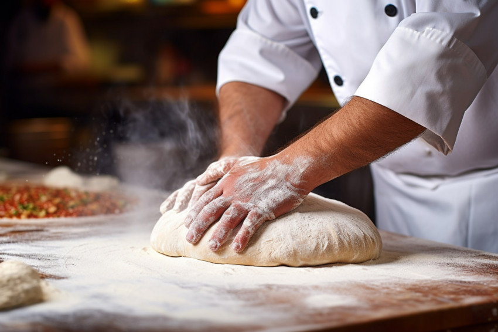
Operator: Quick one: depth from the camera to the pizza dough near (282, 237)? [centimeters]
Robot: about 112.6 centimeters
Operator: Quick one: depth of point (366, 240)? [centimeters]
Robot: about 114.9 centimeters
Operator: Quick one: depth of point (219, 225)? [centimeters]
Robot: about 113.0 centimeters
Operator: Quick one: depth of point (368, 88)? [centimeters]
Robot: about 112.2 centimeters
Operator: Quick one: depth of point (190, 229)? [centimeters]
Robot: about 114.6 centimeters
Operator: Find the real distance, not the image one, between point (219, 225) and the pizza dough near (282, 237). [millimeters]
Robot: about 89 millimeters
